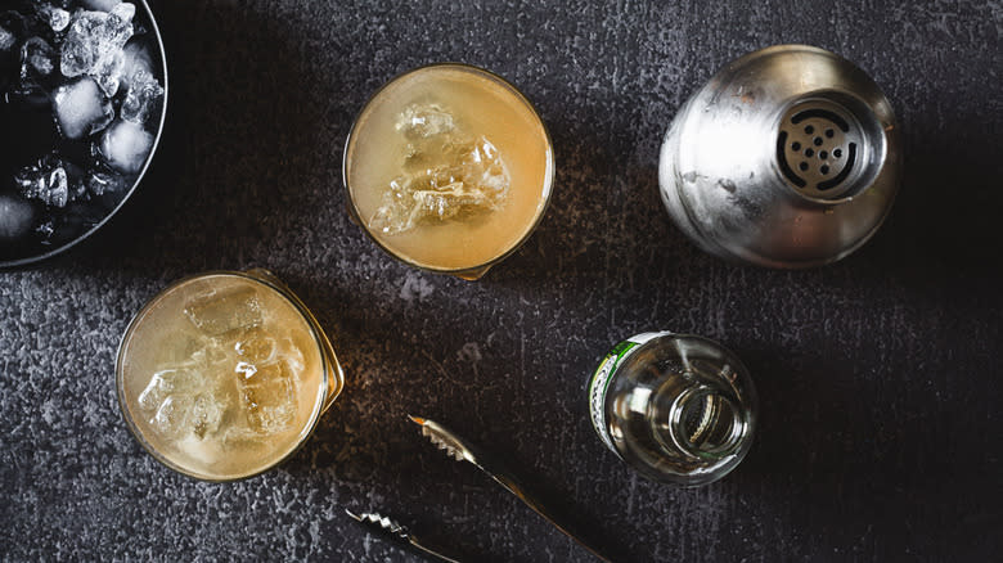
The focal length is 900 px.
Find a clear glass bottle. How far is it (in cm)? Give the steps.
Location: (674, 406)
Edge pixels: (594, 373), (751, 440)
Apparent span = √((751 − 594)² + (440 − 373)²) = 171 px
Physical span ≈ 6.7 cm
Depth = focal length × physical span / apparent span = 900 × 6.7 / 171 = 35.3 cm
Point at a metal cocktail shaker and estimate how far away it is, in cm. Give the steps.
Location: (782, 158)
Edge pixels: (664, 197), (895, 125)
Apparent span = √((895 − 664)² + (197 − 125)²) = 242 px
Physical span ≈ 8.8 cm
Depth = focal length × physical span / apparent span = 900 × 8.8 / 242 = 32.7 cm
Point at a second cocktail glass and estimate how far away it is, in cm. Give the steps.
Location: (448, 169)
Edge pixels: (394, 79), (502, 259)
Apparent span = √((502 − 394)² + (259 − 79)²) = 210 px
Physical span ≈ 8.2 cm
Depth = focal length × physical span / apparent span = 900 × 8.2 / 210 = 35.1 cm
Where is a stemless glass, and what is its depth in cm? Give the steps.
Location: (252, 364)
Edge pixels: (121, 405), (329, 343)
Apparent span = √((329 − 121)² + (405 − 343)²) = 217 px
Physical span ≈ 8.6 cm
Depth = focal length × physical span / apparent span = 900 × 8.6 / 217 = 35.7 cm
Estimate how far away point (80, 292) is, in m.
0.398
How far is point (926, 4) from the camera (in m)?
0.411
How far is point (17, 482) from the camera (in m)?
0.399
